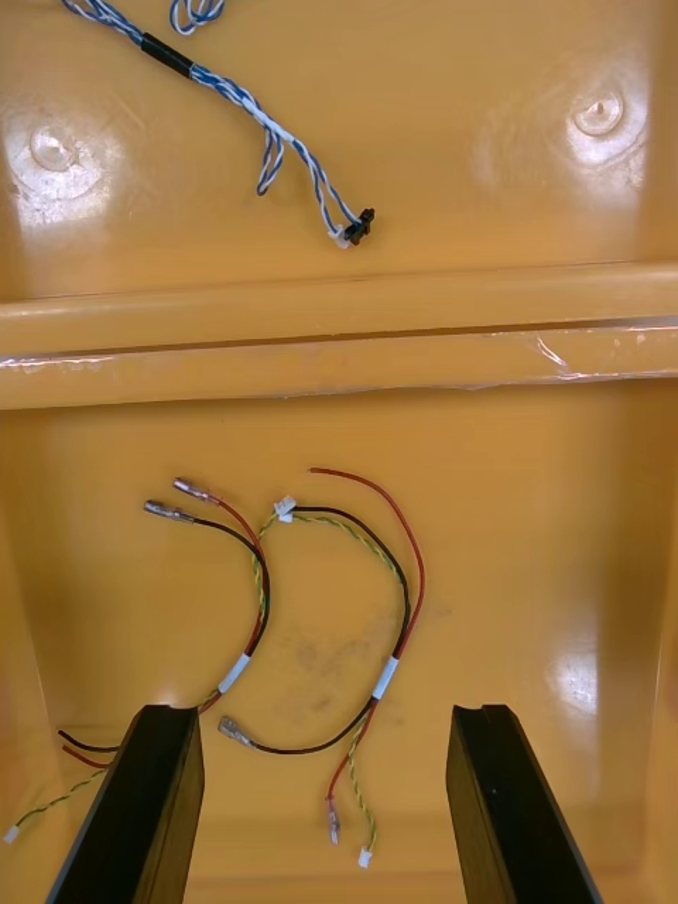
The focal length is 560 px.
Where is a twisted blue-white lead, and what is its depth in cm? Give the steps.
Position in the image: (184, 17)
Opposite edges: (170, 18), (218, 18)
Size in pixels = 218 - 170 = 48 px
Physical size: about 1.7 cm
Distance from the camera = focal length * physical size / size in pixels = 560 * 1.7 / 48 = 19.8 cm
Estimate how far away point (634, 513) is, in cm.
24.5
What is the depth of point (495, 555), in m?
0.250
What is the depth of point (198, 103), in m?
0.206
